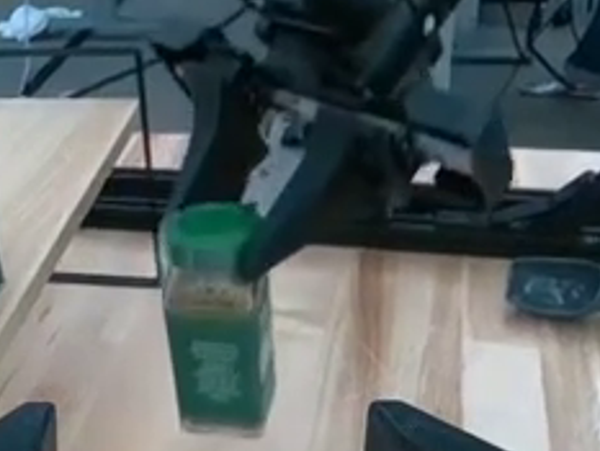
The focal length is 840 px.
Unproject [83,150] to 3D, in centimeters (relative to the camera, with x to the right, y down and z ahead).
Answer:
(-12.9, -4.5, 48.8)

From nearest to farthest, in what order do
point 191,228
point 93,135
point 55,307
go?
point 191,228
point 93,135
point 55,307

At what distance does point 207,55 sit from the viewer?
1.315 feet

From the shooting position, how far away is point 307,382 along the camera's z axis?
0.532 m

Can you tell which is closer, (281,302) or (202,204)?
(202,204)

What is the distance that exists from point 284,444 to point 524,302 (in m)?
0.201

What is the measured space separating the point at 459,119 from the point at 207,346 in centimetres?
14.0

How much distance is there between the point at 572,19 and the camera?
3.405 m

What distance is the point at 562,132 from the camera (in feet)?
8.802

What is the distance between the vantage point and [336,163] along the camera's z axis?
35.2cm

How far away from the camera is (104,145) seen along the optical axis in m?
0.492

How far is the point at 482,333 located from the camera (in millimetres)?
580

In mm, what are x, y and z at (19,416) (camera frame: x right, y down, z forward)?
(-33, 22, 93)

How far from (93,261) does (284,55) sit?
33.3 cm

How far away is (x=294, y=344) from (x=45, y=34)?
11.295 ft

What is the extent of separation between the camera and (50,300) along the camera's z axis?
0.611 meters

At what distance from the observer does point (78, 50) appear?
10.928 feet

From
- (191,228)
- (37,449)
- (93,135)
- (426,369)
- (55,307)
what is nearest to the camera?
(37,449)

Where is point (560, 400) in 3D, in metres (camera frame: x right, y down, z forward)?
(0.152, 0.105, 0.523)

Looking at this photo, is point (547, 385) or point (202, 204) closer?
point (202, 204)

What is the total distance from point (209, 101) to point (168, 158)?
407 millimetres

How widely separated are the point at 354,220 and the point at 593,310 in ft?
0.874

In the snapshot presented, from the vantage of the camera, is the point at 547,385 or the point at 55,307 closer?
the point at 547,385
